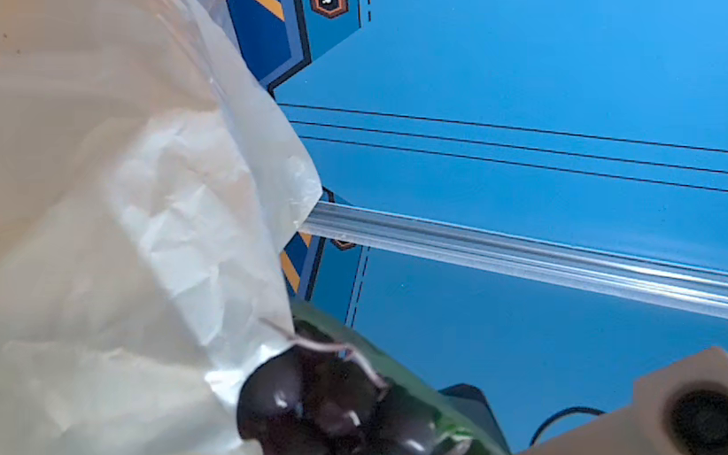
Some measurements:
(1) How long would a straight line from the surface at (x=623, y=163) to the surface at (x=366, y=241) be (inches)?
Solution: 15.4 inches.
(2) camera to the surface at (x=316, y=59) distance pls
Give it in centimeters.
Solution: 76.0 centimeters.
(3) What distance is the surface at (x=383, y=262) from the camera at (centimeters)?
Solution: 106.2 centimeters.
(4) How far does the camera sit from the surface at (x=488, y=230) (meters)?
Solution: 1.032 meters.
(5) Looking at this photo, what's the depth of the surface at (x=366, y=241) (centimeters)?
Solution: 106.3 centimeters.
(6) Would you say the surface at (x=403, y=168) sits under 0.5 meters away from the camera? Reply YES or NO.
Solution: NO.
